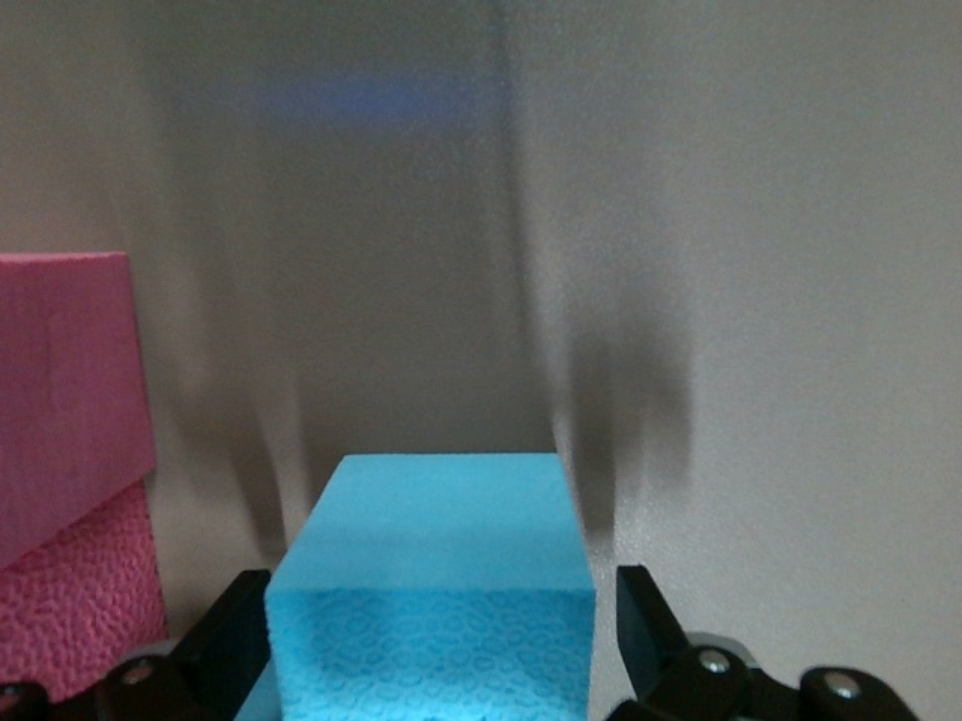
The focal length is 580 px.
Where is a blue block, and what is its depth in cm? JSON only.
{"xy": [432, 594], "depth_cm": 10.4}
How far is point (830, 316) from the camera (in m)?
0.151
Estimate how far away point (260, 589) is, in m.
0.140
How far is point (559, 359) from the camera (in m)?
0.155
